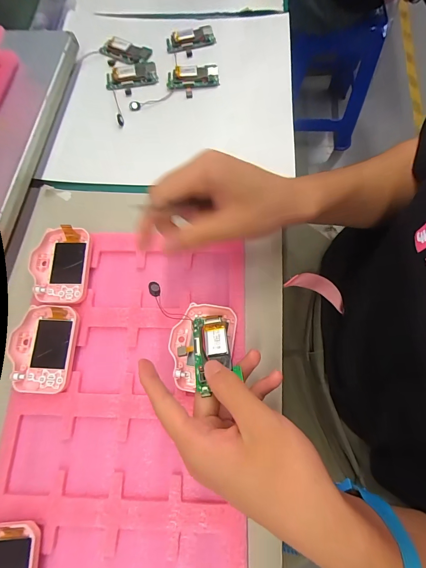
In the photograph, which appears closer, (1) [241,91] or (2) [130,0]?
(1) [241,91]

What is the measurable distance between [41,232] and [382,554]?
0.43 metres

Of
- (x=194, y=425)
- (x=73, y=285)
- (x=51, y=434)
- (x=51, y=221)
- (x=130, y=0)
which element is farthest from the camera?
(x=130, y=0)

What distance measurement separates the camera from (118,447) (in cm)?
26.8

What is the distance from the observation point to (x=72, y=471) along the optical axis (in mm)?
263

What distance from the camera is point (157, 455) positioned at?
0.871 feet

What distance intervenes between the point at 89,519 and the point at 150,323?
17.6 centimetres

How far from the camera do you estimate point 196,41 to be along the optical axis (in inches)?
16.84

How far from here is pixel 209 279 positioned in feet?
1.04

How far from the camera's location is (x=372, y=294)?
12.43 inches

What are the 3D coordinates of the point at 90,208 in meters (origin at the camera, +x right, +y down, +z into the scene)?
(-0.157, -0.097, 0.368)

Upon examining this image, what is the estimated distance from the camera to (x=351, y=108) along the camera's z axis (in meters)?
1.11

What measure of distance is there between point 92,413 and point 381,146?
1.49 meters

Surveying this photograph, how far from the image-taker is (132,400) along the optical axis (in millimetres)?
278

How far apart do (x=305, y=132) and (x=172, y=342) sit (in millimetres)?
1192

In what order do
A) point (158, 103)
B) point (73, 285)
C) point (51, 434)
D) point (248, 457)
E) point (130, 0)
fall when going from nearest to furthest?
1. point (248, 457)
2. point (51, 434)
3. point (73, 285)
4. point (158, 103)
5. point (130, 0)

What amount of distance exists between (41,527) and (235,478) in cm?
19.5

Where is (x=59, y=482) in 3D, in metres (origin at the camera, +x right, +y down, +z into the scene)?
(-0.139, 0.180, 0.260)

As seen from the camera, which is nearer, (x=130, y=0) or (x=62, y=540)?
(x=62, y=540)

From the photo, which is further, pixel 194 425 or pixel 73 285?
pixel 73 285

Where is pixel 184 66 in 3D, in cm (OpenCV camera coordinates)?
(-4.0, -31.2, 41.1)

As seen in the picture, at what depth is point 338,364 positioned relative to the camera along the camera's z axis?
1.188 feet

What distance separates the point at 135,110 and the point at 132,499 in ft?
1.51
